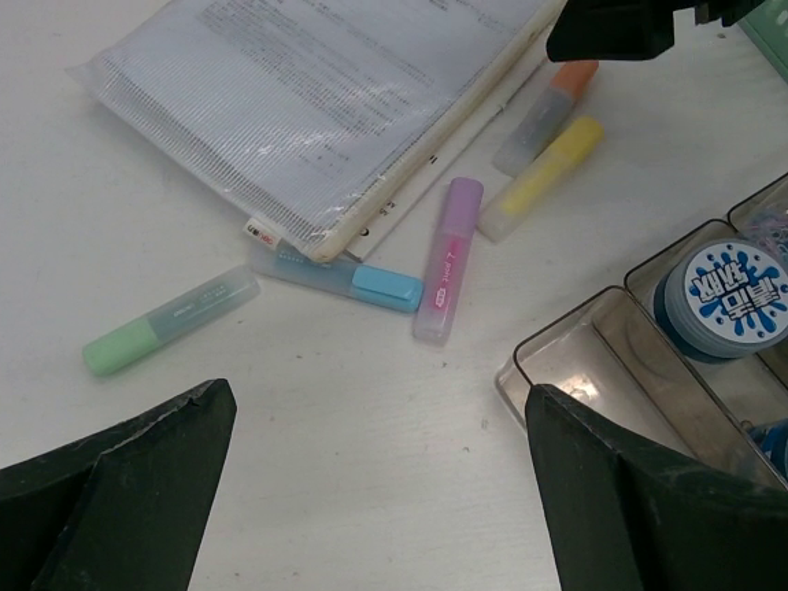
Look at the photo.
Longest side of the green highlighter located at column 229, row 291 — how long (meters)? Roughly 0.117m.
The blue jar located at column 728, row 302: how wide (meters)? Roughly 0.070m.
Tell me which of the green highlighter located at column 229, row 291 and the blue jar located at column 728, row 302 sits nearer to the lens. The blue jar.
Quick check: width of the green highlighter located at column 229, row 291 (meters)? Roughly 0.023m.
